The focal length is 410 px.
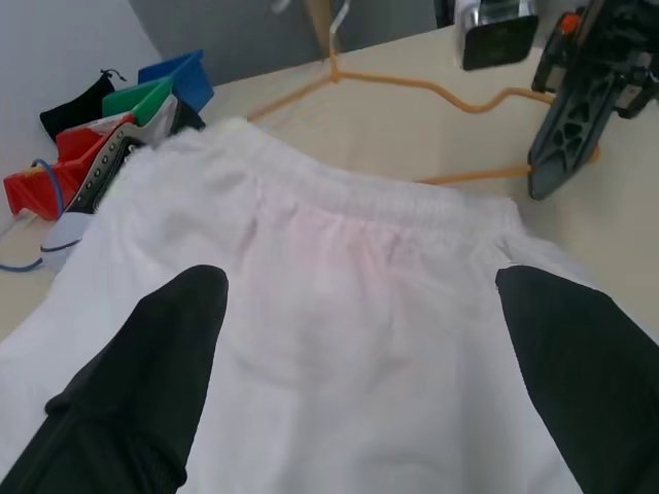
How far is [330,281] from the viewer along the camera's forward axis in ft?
0.902

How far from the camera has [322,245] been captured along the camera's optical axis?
29.7 cm

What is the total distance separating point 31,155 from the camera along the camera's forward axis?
63.2 centimetres

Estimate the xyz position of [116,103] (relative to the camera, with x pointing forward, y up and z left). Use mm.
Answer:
(668, 243, 353)

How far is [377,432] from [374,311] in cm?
7.3

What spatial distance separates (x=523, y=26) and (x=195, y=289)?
0.208 meters

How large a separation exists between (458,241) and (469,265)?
0.079ft

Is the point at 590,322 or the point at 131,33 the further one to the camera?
the point at 131,33

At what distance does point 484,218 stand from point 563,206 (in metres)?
0.056

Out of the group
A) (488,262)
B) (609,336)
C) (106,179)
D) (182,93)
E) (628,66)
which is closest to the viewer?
(609,336)

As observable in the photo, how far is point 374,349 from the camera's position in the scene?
23.4 cm

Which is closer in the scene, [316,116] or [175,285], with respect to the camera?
[175,285]

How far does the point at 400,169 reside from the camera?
373mm

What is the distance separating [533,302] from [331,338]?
0.564 feet

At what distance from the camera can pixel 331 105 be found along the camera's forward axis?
531 mm

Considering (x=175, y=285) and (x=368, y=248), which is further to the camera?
(x=368, y=248)

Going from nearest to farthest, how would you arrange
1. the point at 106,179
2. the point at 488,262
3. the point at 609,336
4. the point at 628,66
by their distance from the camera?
the point at 609,336
the point at 628,66
the point at 488,262
the point at 106,179

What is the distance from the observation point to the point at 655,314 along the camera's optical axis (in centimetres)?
20.6

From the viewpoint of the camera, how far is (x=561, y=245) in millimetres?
259

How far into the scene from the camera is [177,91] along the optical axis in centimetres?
65.4

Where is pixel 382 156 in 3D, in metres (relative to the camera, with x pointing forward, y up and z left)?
(0.397, 0.090, -0.052)

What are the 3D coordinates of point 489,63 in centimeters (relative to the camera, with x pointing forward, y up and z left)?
(21.9, 10.1, -8.7)

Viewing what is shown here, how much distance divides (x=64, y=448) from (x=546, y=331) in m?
0.085
